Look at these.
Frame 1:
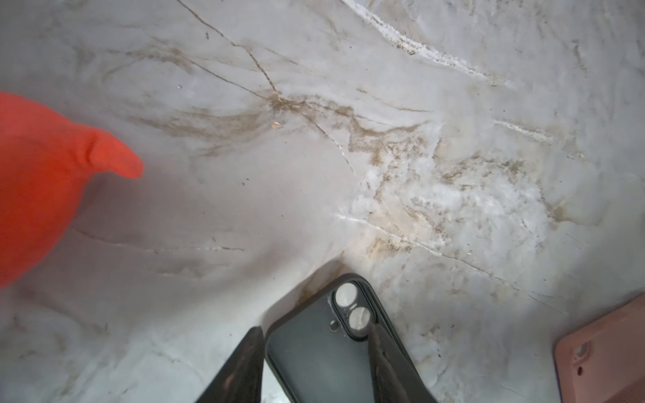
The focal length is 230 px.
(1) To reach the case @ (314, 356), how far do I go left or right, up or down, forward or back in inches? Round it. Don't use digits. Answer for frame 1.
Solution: zero inches left, two inches down and one inch forward
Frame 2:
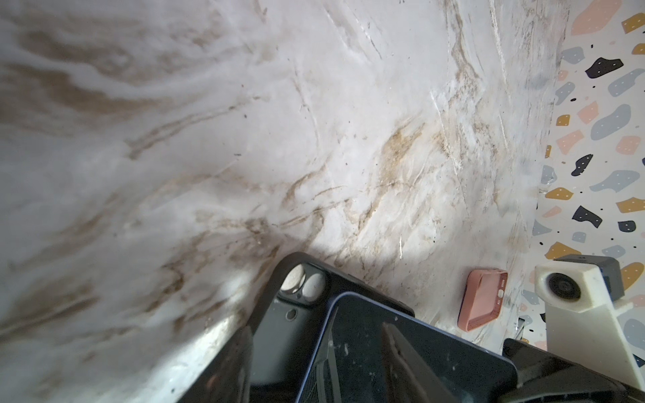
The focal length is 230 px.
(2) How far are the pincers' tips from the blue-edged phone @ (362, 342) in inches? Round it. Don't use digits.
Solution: two inches
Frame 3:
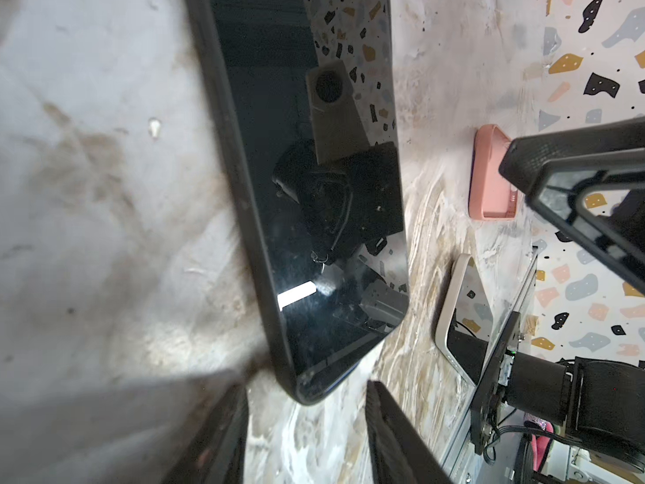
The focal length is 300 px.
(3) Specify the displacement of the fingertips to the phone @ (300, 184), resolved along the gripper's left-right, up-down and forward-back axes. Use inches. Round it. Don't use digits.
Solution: zero inches left, two inches up and one inch forward
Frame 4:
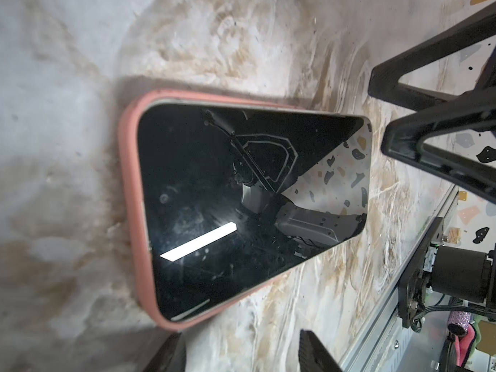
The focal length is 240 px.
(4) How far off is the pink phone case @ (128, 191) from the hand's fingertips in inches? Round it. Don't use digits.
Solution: three inches
